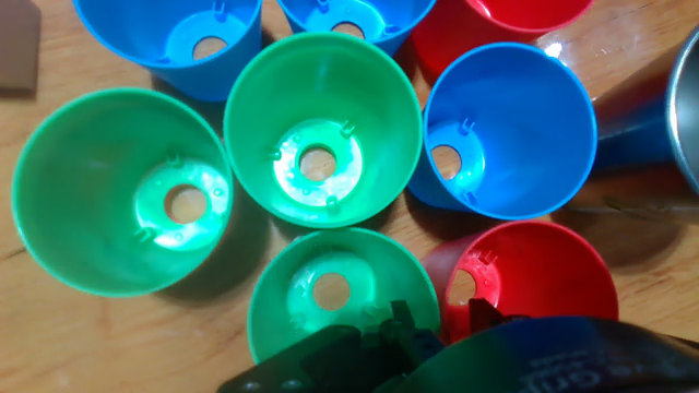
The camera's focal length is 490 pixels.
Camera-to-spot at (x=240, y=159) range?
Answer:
Approximately 201 mm.
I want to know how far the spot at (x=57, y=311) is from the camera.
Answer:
It's roughly 269 mm from the lens.
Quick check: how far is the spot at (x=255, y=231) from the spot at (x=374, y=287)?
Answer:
It's about 76 mm.
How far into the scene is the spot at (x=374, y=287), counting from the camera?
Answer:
That's 285 mm.
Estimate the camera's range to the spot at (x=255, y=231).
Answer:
284 mm.
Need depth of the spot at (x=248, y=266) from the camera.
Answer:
The camera is 283 mm from the spot at (x=248, y=266).
